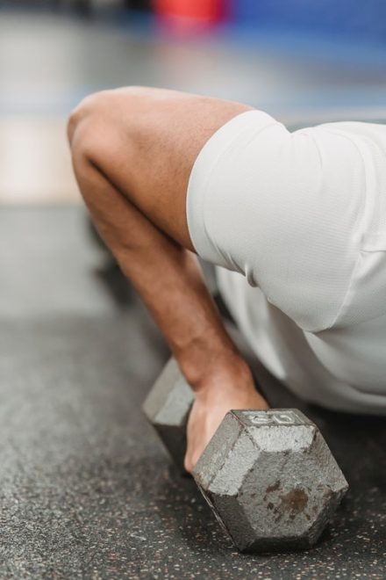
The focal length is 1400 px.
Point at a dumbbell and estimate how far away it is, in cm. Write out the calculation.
Position in the image: (253, 469)
Edges: (152, 390), (325, 524)
Apparent size = √((325 − 152)² + (524 − 390)²) = 219 px
Real size ≈ 24.0 cm
Distance = focal length × real size / apparent size = 1400 × 24.0 / 219 = 153.4 cm
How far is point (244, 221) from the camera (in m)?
1.525
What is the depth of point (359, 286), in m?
1.507
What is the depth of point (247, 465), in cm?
151.5
